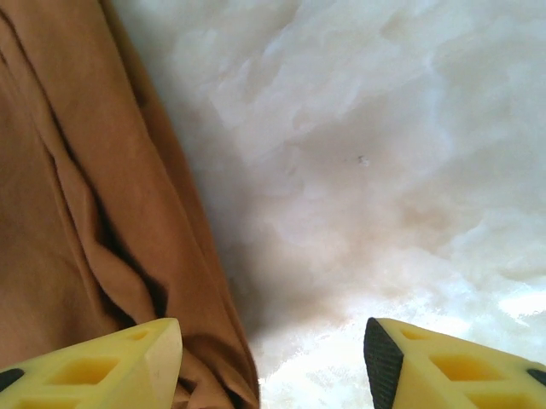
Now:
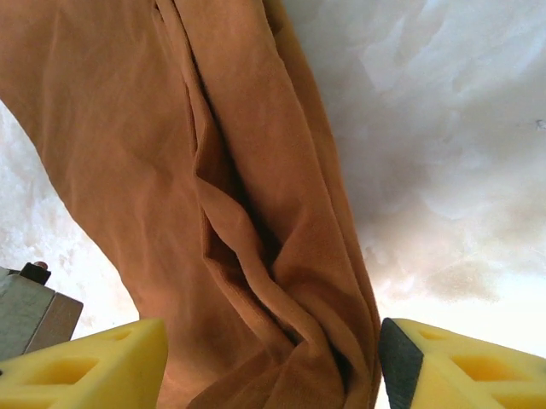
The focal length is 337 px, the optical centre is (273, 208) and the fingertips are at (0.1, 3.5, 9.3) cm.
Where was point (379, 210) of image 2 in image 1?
[237, 240]
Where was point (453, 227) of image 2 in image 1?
[302, 255]
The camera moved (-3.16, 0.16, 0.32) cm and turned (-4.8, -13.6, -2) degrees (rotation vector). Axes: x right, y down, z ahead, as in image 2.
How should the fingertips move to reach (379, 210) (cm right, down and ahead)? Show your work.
Same point in image 1: (237, 240)
Lens distortion: small
Corrected for the turn = (237, 240) rotated by (4.8, 13.6, 2) degrees = (317, 212)
Disparity in x = 317 - 379 = -62 px
Pixels from centre = 317 - 273 = 44 px
Depth = (focal length * move right - pixels from centre * move ahead) / disparity = (337 * (-3.16) - 44 * 0.32) / (-62) = (-1064.92 - 14.08) / (-62) = -1079 / (-62) = 17.4 cm
Right of the camera = (x - centre x) * depth / focal length = (379 - 273) * 17.4 / 337 = 5.5 cm
Down from the camera = (y - centre y) * depth / focal length = (210 - 208) * 17.4 / 337 = 0.1 cm
Offset = (right, down, depth) - fingertips = (5.5, 0.1, 17.4) - (0.1, 3.5, 9.3) = (5.4, -3.4, 8.1) cm
Is that point where the fingertips would close? no
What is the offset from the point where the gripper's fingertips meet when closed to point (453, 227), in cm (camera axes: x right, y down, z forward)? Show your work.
Same point in image 1: (302, 255)
Lens distortion: small
Corrected for the turn = (302, 255) rotated by (4.8, 13.6, 2) degrees = (384, 230)
Disparity in x = 384 - 453 = -69 px
Pixels from centre = 384 - 273 = 111 px
Depth = (focal length * move right - pixels from centre * move ahead) / disparity = (337 * (-3.16) - 111 * 0.32) / (-69) = (-1064.92 - 35.52) / (-69) = -1100.44 / (-69) = 15.9 cm
Right of the camera = (x - centre x) * depth / focal length = (453 - 273) * 15.9 / 337 = 8.5 cm
Down from the camera = (y - centre y) * depth / focal length = (227 - 208) * 15.9 / 337 = 0.9 cm
Offset = (right, down, depth) - fingertips = (8.5, 0.9, 15.9) - (0.1, 3.5, 9.3) = (8.4, -2.6, 6.6) cm
Is that point where the fingertips would close? no
